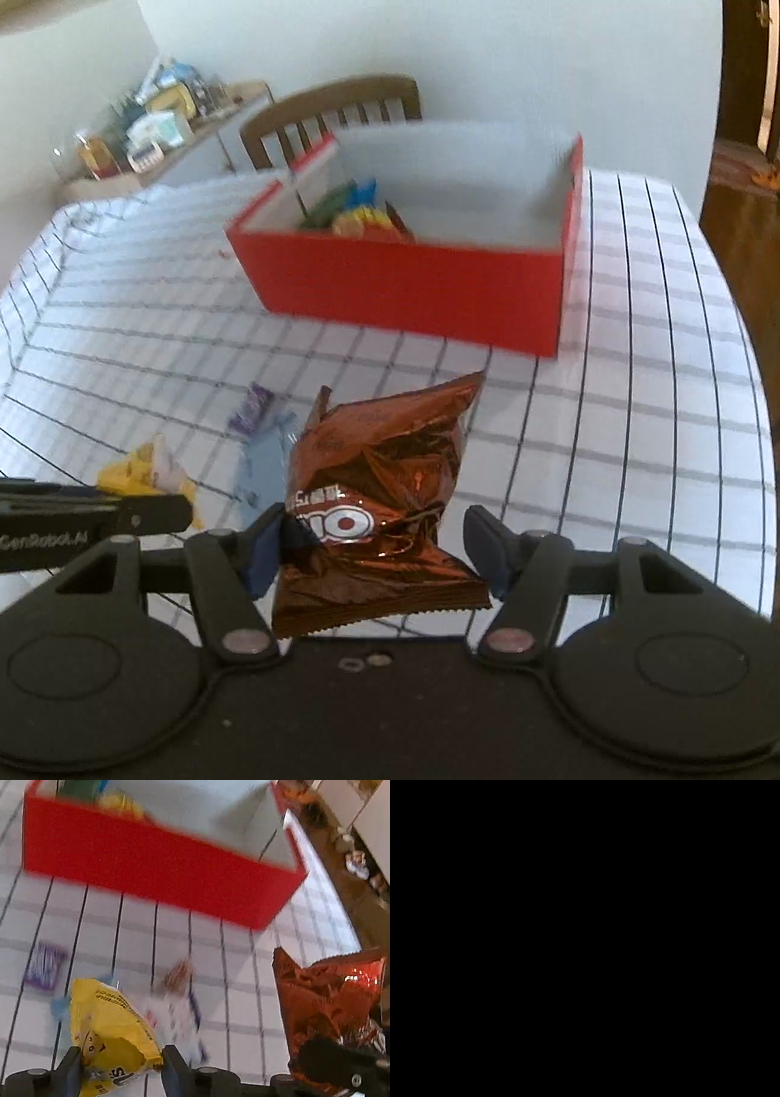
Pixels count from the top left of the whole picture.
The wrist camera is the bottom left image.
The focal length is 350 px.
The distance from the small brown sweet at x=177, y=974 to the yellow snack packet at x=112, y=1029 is 19.1 centimeters.
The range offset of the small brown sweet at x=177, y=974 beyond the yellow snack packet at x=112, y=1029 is 19.0 centimeters.
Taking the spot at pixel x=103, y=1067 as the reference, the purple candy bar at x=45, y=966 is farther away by 15.0 centimeters.
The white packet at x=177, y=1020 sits 28.7 centimeters from the camera.
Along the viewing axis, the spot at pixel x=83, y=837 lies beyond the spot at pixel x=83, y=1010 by 15.8 centimeters.
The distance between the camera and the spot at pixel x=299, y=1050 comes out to 17.8 centimeters.
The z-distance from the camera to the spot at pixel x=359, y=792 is 232.1 centimeters.
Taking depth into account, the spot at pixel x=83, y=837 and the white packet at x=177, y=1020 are 18.2 centimeters apart.
